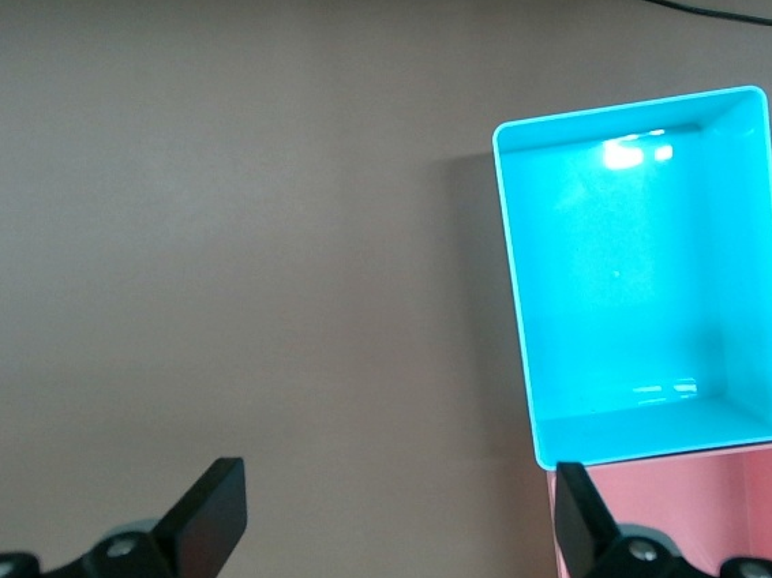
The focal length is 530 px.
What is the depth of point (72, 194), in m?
0.575
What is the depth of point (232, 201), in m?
0.572
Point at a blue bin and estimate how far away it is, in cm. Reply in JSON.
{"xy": [641, 221], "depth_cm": 56.3}
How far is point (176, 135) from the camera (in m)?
0.568
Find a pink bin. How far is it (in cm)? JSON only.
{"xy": [729, 503], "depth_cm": 57.8}
